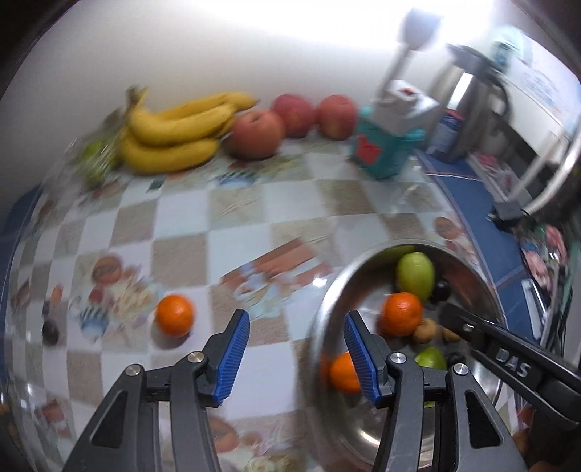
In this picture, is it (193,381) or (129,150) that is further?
(129,150)

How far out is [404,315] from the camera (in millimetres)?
167

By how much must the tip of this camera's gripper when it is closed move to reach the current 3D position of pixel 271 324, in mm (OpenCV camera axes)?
(-20, 25, 57)

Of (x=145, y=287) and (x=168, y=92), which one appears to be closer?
(x=145, y=287)

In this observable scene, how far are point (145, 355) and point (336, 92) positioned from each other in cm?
48.6

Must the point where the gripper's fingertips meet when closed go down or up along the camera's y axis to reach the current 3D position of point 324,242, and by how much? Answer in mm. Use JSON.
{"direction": "up", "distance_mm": 49}

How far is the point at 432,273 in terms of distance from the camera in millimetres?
188

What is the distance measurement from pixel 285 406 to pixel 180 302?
0.398ft

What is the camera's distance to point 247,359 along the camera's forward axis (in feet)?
0.560

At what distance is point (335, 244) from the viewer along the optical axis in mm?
231

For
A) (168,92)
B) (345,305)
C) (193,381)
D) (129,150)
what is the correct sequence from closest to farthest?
(193,381)
(345,305)
(129,150)
(168,92)

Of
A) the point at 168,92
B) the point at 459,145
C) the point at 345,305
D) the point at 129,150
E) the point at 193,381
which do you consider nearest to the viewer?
the point at 193,381

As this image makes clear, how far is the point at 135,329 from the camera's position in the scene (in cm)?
16.7

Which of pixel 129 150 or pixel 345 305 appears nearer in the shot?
pixel 345 305

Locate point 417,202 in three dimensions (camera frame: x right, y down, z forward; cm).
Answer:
(17.8, -7.7, 28.3)

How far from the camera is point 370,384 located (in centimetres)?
6.7

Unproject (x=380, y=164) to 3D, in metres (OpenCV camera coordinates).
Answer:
(0.118, -0.126, 0.274)

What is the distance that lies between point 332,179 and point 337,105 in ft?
0.458

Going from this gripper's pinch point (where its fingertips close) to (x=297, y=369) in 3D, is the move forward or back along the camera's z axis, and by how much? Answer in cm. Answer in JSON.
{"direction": "forward", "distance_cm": 4.0}

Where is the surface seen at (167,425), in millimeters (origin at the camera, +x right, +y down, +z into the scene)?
(-111, 148, 129)

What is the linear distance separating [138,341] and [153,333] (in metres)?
0.020

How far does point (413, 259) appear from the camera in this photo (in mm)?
191

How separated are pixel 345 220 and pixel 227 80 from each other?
308 millimetres

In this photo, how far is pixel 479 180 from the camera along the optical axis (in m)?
0.365

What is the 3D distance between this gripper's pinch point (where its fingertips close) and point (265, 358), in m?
0.071

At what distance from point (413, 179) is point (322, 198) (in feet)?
0.576

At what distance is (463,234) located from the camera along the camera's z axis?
0.874 feet
